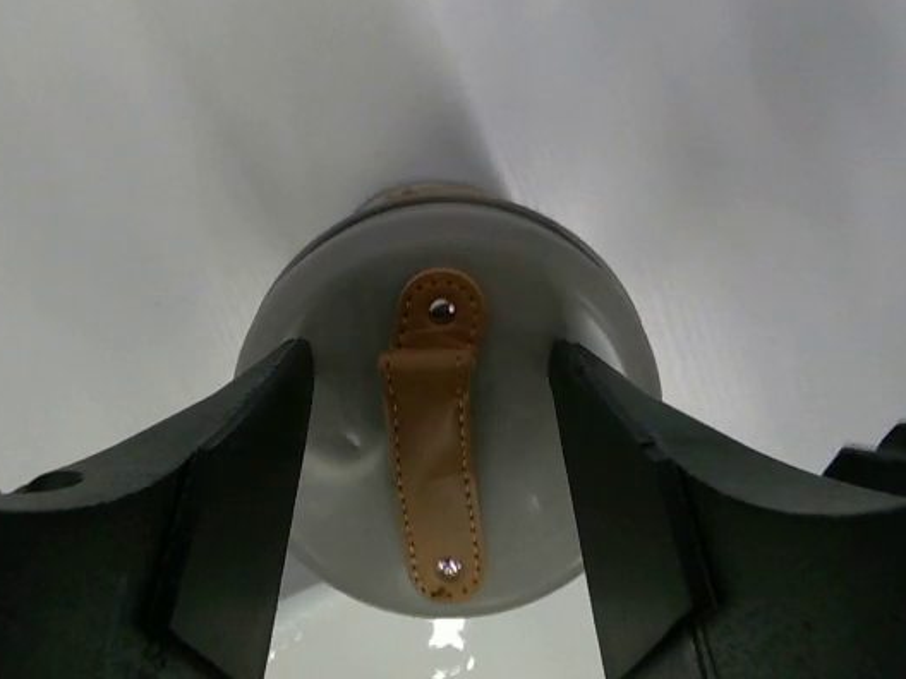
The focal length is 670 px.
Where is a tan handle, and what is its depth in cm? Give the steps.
Position in the image: (436, 450)
Opposite edges: (389, 434), (471, 435)
Size in pixels = √((471 − 389)² + (435 − 434)²) = 82 px
Actual size ≈ 1.8 cm
Depth = focal length × actual size ÷ size in pixels = 670 × 1.8 ÷ 82 = 14.7 cm
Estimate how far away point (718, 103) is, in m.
0.304
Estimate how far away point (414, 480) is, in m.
0.153
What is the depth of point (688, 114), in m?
0.304
